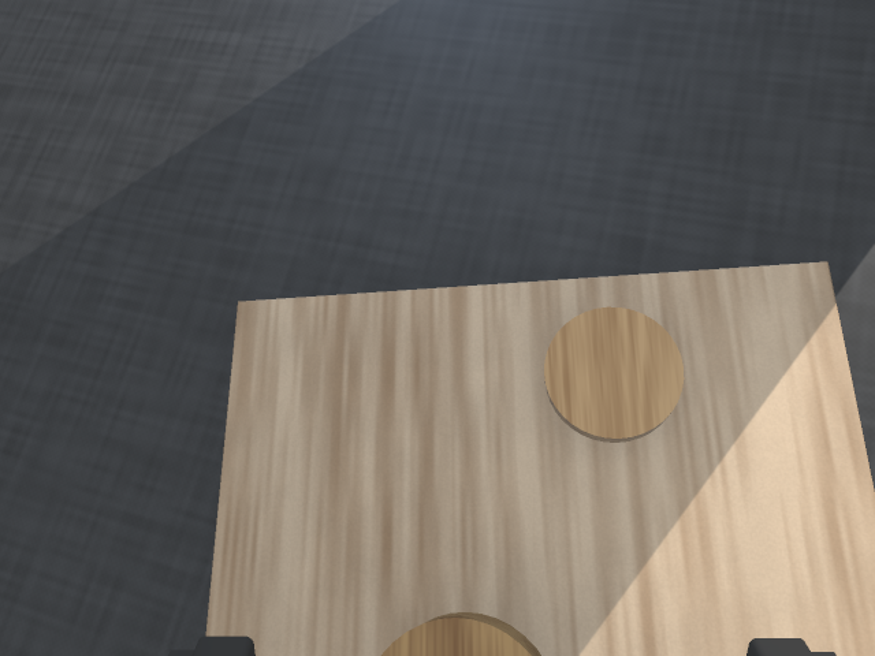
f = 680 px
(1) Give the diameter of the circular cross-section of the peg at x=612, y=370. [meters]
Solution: 0.040
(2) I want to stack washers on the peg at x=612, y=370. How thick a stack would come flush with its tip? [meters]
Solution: 0.008
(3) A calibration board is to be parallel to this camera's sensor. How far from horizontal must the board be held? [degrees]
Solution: 21
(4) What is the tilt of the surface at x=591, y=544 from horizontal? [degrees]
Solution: 0
